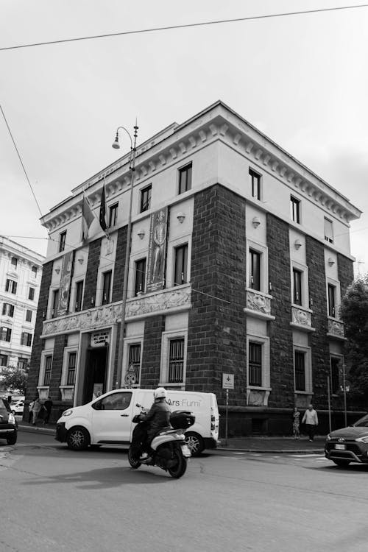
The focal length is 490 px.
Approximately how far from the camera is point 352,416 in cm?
2620

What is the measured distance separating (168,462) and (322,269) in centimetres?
1973

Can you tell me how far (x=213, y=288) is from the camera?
19328 mm

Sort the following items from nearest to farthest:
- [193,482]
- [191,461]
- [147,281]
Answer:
[193,482] → [191,461] → [147,281]

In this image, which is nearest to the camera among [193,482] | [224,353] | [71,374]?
[193,482]

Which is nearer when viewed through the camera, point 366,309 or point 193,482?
point 193,482

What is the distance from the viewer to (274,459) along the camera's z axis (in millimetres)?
13648

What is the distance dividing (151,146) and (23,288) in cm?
4262

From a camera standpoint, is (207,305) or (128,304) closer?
(207,305)

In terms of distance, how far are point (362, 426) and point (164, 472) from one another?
6050 mm

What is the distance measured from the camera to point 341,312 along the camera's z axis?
76.6ft

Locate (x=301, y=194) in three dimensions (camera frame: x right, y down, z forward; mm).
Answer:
(6241, -4324, 26094)

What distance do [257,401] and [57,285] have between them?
16.2m

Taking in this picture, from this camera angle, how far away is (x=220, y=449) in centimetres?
1584

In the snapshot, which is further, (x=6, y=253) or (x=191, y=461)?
(x=6, y=253)

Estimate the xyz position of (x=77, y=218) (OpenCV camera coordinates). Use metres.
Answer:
(-6.71, -3.65, 30.97)

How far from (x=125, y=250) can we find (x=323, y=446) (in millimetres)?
13298

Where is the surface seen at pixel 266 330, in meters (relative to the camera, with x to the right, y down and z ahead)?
(3.67, 2.43, 21.78)

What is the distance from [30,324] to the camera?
6238 centimetres

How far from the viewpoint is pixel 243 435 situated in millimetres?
19219

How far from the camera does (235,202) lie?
70.4 ft

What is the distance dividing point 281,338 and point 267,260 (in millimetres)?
3627

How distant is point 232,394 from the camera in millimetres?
19094
